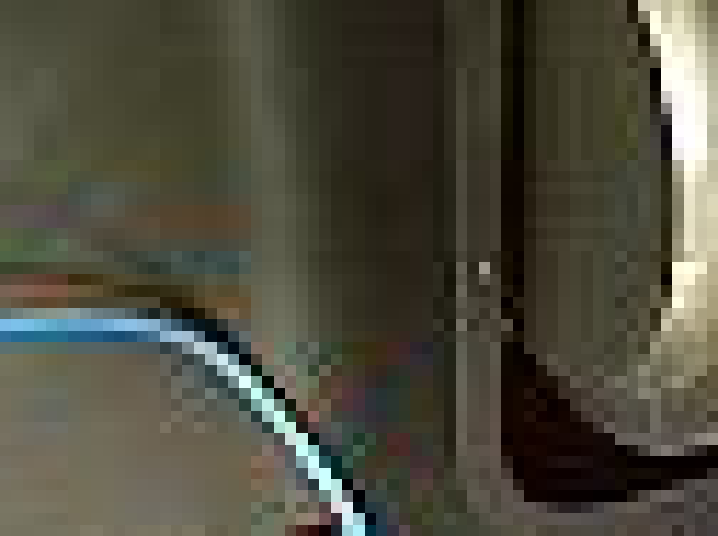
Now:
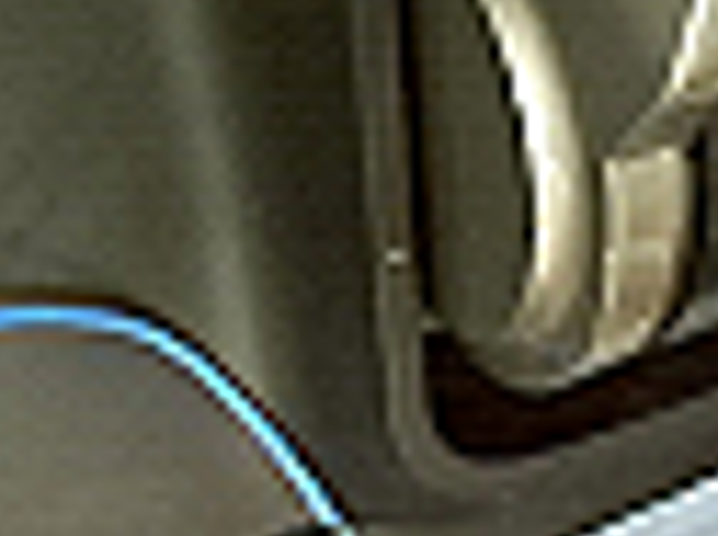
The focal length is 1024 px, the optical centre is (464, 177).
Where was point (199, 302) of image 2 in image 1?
[241, 301]
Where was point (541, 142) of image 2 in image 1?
[692, 148]
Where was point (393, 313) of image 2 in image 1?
[474, 338]
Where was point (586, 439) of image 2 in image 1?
[675, 483]
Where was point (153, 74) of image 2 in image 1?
[203, 37]
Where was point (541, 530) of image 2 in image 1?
out of view
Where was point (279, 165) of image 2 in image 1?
[347, 154]
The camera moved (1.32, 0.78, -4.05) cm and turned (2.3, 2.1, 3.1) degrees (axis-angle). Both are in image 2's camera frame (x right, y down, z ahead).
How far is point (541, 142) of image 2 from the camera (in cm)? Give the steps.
Same point in image 1: (692, 148)
Lens distortion: small
With the camera's turn undone = (692, 148) rotated by (-2.3, -2.1, -3.1) degrees = (652, 178)
Parallax in x = 652 − 541 = 111 px
Pixels from centre = 652 − 464 = 188 px
Depth = (focal length × move right − pixels from centre × move ahead) ÷ parallax = (1024 × 1.32 − 188 × (-4.05)) ÷ 111 = (1351.68 − (-761.4)) ÷ 111 = 2113.08 ÷ 111 = 19.0 cm
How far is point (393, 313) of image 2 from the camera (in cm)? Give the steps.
Same point in image 1: (474, 338)
Lens distortion: small
With the camera's turn undone = (474, 338) rotated by (-2.3, -2.1, -3.1) degrees = (446, 381)
Parallax in y = 381 − 313 = 68 px
Pixels from centre = 381 − 177 = 204 px
Depth = (focal length × move down − pixels from centre × move ahead) ÷ parallax = (1024 × 0.78 − 204 × (-4.05)) ÷ 68 = (798.72 − (-826.2)) ÷ 68 = 1624.92 ÷ 68 = 23.9 cm
